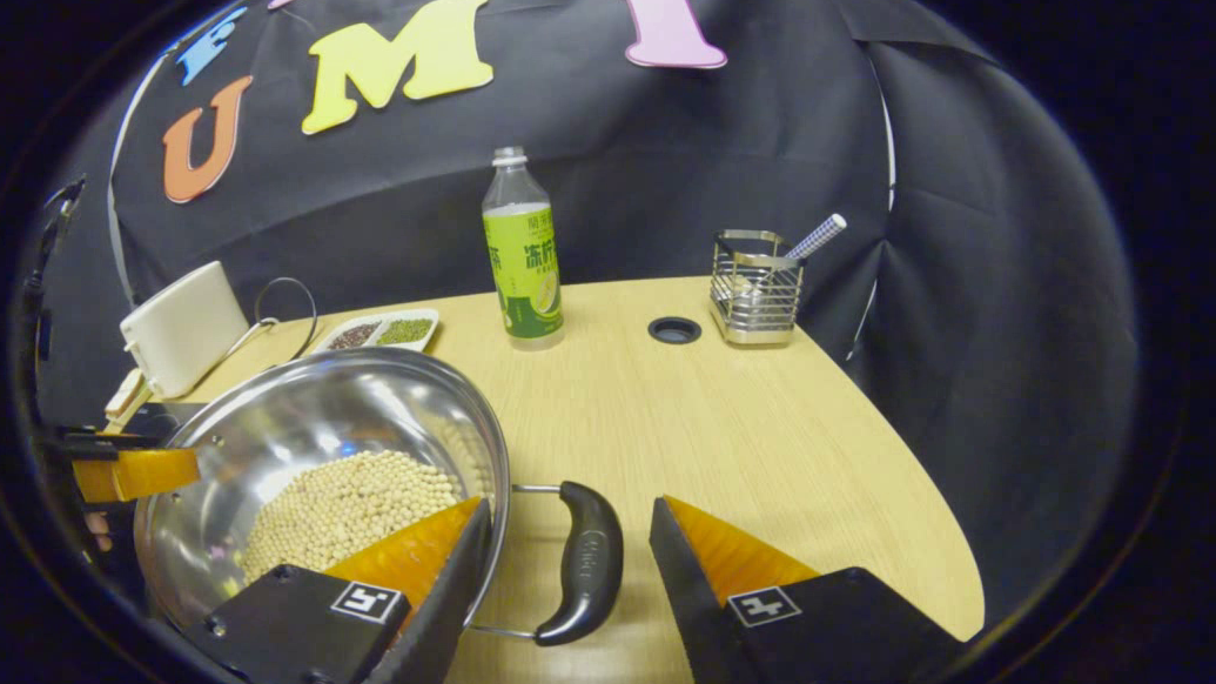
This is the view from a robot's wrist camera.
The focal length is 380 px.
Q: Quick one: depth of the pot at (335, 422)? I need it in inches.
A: 9.4 inches
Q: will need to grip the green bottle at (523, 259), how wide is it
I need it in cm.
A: 6.0 centimetres
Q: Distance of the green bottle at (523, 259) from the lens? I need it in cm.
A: 31.6 centimetres
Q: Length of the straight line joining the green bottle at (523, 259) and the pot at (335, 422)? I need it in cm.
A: 21.6 centimetres
